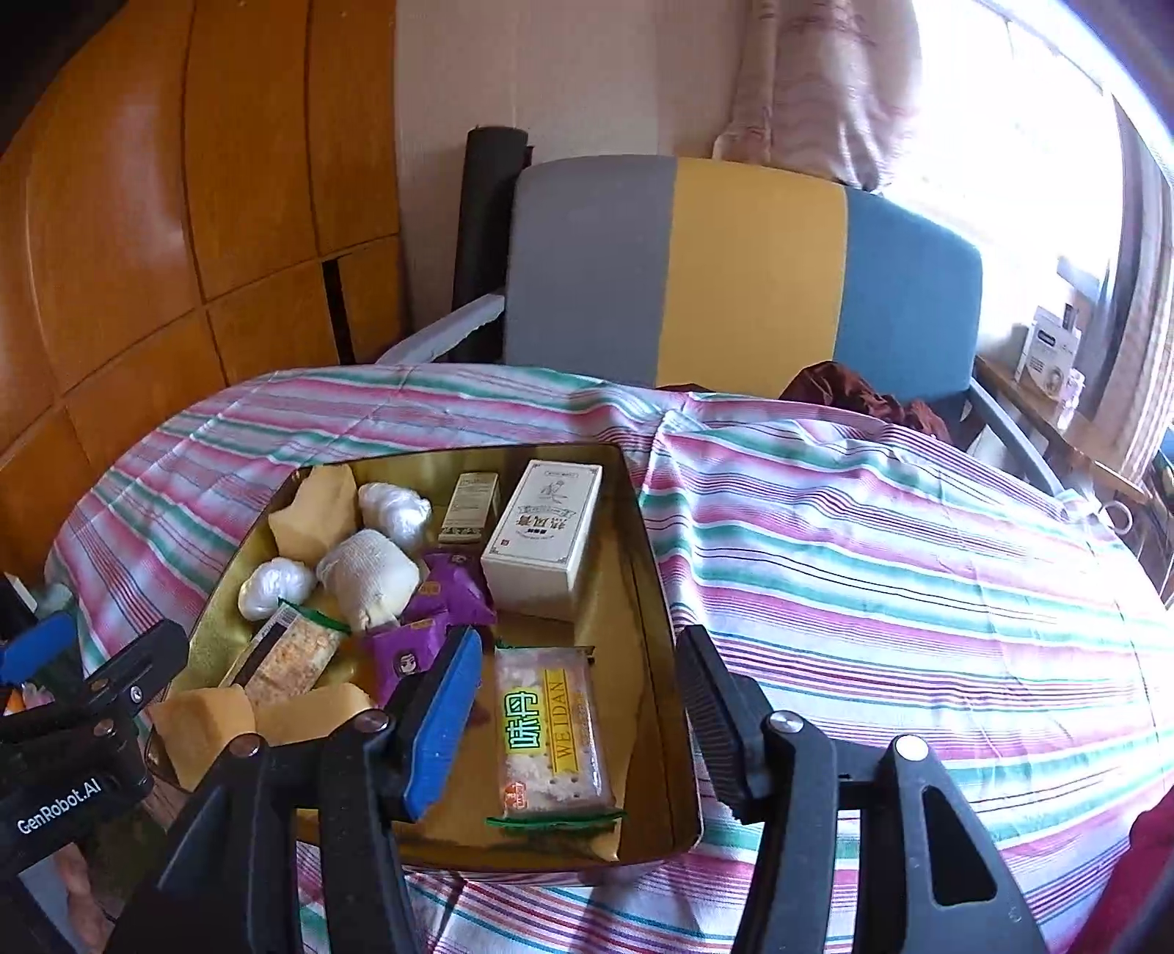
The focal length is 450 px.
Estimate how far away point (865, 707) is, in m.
0.217
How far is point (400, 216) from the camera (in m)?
1.146
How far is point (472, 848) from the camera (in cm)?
16.7
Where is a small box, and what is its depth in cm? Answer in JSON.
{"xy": [532, 564], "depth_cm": 24.5}
